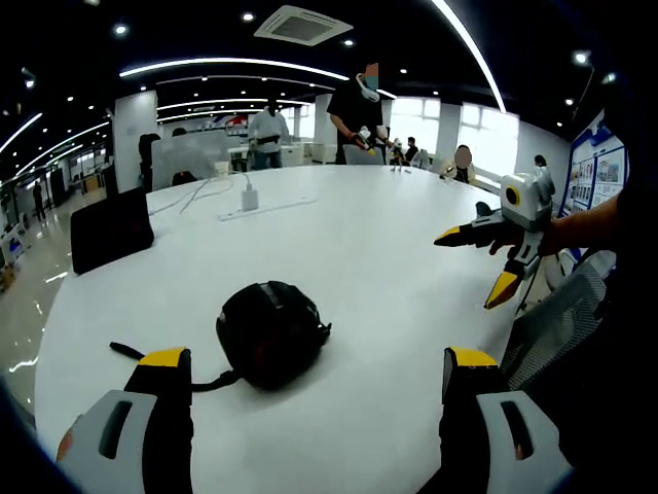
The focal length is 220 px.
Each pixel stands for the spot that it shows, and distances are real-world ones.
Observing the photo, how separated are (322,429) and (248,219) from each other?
1.549 feet

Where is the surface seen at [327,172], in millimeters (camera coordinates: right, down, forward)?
(19, -433, 1135)

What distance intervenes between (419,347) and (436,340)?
28 mm

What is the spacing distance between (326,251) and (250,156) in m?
2.989

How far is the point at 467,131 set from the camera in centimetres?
387.3

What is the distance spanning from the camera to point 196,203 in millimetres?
618

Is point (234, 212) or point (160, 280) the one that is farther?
point (234, 212)

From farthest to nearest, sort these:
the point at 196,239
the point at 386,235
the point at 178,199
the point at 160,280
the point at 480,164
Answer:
the point at 480,164
the point at 178,199
the point at 386,235
the point at 196,239
the point at 160,280

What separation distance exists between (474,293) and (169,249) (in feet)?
1.920

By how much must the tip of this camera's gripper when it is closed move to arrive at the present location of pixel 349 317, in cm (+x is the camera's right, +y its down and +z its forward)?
(2.8, 2.3, 14.6)

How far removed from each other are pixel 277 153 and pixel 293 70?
3075 mm

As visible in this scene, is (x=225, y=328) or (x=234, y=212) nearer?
(x=225, y=328)

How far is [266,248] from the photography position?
1.289 ft

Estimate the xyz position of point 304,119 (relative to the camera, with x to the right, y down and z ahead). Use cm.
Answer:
(-60.3, -414.7, 594.6)

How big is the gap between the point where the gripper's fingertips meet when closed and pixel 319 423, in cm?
9.7

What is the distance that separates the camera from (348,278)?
0.331 meters

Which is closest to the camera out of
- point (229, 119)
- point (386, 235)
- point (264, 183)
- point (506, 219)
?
point (506, 219)

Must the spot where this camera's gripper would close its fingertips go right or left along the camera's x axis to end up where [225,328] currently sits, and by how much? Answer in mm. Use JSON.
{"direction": "left", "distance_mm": 79}

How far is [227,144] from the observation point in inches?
40.67

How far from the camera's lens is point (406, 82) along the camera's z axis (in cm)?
375.7

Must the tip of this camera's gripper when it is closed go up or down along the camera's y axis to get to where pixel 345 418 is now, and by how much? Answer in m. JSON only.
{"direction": "down", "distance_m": 0.090}

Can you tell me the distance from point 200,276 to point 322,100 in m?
7.054

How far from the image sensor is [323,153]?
5471mm

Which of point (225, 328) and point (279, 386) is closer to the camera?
point (225, 328)

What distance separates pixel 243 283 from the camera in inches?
11.92

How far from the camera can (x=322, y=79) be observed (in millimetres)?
4293

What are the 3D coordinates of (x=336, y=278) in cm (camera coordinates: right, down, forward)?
(1.9, 4.1, 32.9)
